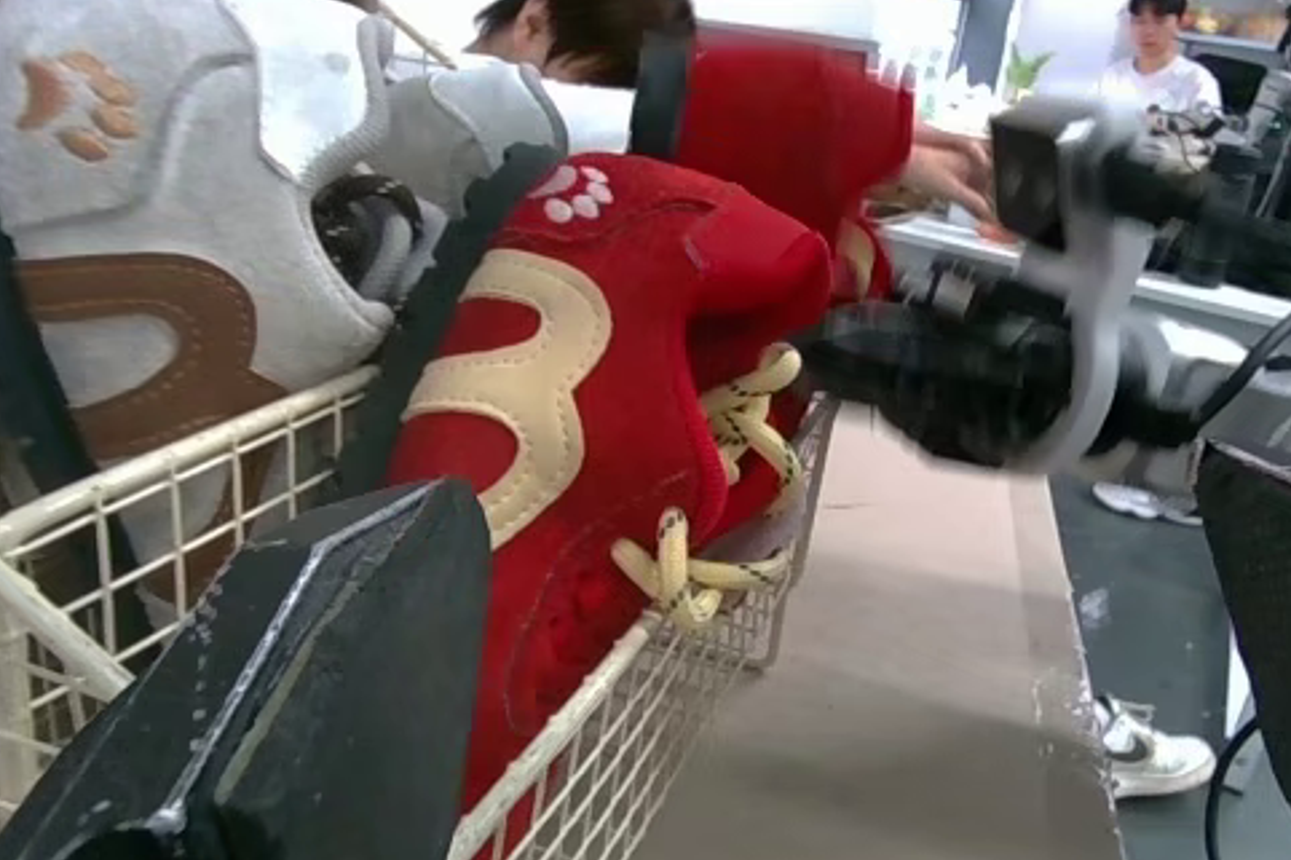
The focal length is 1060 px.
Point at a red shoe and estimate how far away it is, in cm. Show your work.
Position in the image: (641, 285)
Endpoints: (556, 710), (644, 159)
Span in pixels = sqrt((644 - 556)^2 + (710 - 159)^2) = 558 px
Physical span: about 11.1 cm
Depth = focal length * physical span / span in pixels = 1060 * 11.1 / 558 = 21.1 cm
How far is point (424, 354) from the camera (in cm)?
20.1
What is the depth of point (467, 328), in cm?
19.8
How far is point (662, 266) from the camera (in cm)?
19.7
